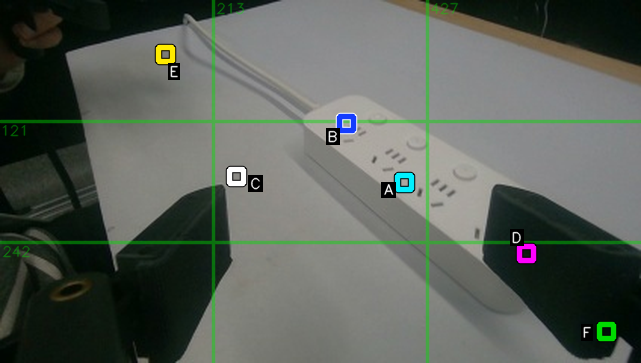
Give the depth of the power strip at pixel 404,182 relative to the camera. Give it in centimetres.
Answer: roughly 21.4 cm
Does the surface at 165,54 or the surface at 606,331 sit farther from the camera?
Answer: the surface at 165,54
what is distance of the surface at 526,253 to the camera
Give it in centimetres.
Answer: roughly 8.0 cm
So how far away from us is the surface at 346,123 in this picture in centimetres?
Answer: roughly 26.5 cm
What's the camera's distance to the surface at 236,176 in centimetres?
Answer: roughly 27.3 cm
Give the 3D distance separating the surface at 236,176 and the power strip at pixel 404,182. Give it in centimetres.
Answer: roughly 13.7 cm
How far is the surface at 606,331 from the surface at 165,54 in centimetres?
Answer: roughly 52.3 cm
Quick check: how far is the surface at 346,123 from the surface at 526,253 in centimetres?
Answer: roughly 19.8 cm
